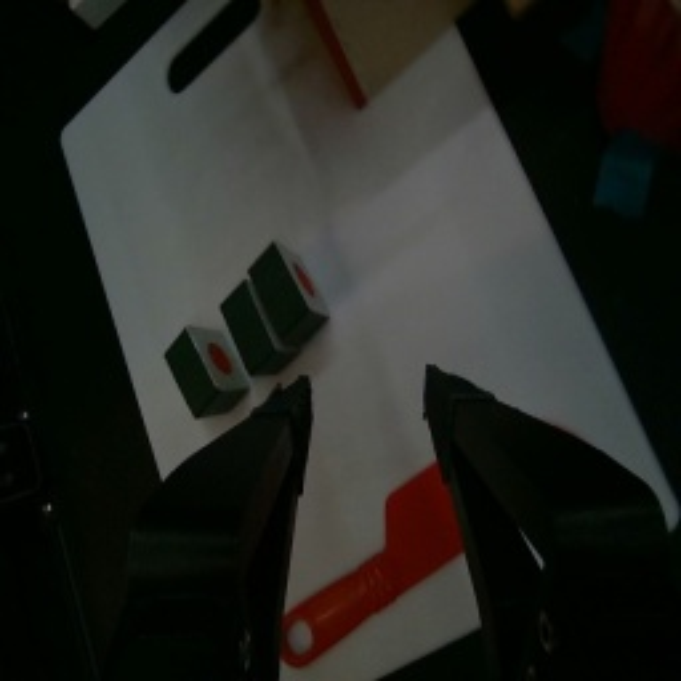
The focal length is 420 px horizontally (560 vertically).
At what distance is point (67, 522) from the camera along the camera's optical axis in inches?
11.75

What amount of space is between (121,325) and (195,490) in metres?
0.257

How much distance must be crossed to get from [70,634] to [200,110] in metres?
0.293

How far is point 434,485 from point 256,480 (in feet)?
0.594

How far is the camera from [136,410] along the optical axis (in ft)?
0.956

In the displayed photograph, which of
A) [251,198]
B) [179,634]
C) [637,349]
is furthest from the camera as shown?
[251,198]

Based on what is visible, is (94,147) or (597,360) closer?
(597,360)

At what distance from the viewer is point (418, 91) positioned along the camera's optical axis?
258 millimetres

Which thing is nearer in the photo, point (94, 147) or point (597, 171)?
point (597, 171)

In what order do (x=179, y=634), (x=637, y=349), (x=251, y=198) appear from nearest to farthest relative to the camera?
1. (x=179, y=634)
2. (x=637, y=349)
3. (x=251, y=198)

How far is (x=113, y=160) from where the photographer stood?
308mm

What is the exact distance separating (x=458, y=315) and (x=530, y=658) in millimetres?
177

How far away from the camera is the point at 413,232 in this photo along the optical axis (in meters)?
0.254

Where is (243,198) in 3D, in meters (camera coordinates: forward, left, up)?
(0.281, 0.068, 0.073)

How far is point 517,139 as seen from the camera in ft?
0.799

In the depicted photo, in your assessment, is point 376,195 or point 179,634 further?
point 376,195

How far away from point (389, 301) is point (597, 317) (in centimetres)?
11.6

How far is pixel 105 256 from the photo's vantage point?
304mm

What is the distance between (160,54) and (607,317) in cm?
32.7

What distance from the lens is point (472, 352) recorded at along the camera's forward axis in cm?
24.3

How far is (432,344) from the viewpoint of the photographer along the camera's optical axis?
0.248m

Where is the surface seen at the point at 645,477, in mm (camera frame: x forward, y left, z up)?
(221, -162, -55)

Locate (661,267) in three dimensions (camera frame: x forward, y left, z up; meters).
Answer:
(0.223, -0.173, 0.030)
